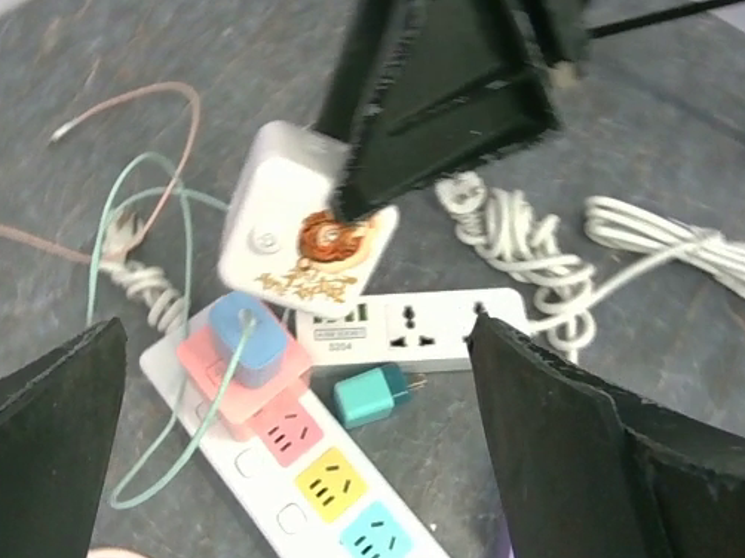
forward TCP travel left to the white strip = 15.9 cm
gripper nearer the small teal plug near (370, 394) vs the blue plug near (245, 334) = the blue plug
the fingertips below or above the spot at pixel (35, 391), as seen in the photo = above
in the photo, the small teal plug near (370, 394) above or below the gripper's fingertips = below
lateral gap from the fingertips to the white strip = 7.3 cm right
